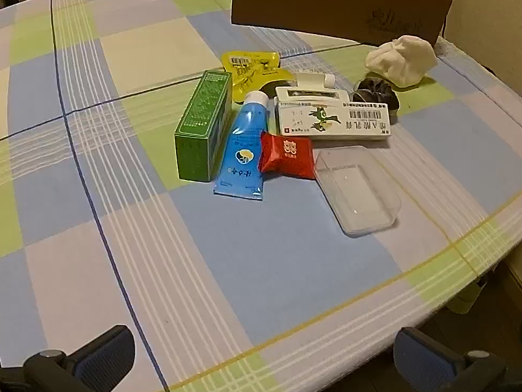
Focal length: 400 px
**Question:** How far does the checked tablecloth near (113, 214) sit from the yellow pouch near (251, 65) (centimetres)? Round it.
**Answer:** roughly 27 cm

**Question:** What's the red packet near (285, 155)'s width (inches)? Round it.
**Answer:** roughly 2 in

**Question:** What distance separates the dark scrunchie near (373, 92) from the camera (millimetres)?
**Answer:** roughly 456 mm

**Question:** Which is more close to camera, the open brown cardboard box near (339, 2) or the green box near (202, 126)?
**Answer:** the green box

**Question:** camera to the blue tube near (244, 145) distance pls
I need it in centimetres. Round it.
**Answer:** roughly 40 cm

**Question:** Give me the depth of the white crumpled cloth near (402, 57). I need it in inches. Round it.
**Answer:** roughly 19 in

